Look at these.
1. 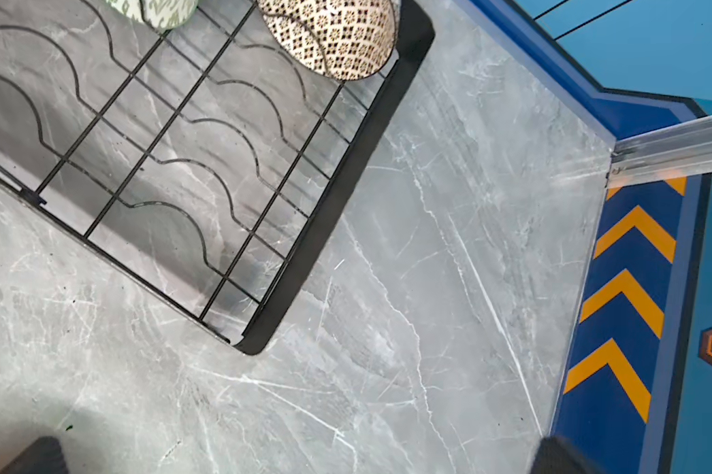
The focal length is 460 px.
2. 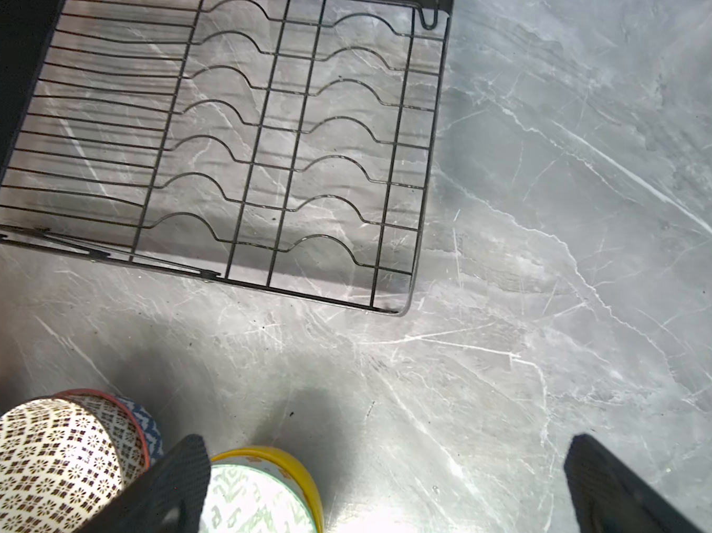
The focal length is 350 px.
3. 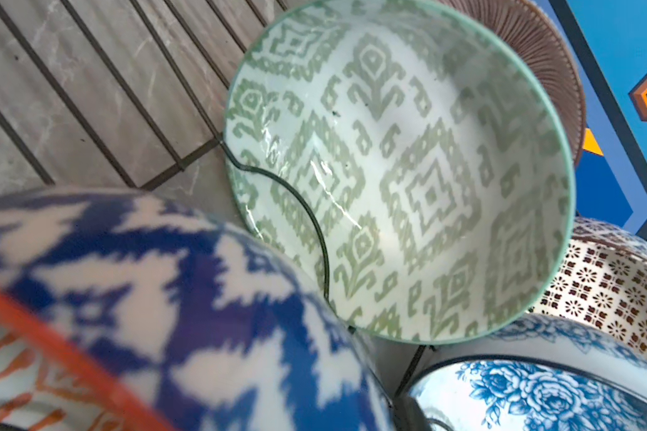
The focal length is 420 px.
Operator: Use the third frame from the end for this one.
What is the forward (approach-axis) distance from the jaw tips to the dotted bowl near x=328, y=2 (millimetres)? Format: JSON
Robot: {"answer_mm": 282}
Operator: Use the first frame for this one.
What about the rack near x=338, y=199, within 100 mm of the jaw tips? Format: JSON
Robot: {"answer": false}
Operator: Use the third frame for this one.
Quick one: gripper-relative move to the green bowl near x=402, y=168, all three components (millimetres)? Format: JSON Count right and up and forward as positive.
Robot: {"right_mm": 31, "up_mm": 7, "forward_mm": 109}
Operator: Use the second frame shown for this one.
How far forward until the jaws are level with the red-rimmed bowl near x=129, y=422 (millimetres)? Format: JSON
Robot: {"answer_mm": 116}
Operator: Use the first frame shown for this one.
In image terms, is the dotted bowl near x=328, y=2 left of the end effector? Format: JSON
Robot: {"answer": false}
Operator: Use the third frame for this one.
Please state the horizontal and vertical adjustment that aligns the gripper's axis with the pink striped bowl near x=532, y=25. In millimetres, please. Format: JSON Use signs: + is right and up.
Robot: {"right_mm": 72, "up_mm": 66}
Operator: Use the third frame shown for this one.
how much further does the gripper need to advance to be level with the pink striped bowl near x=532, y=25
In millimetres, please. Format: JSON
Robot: {"answer_mm": 96}
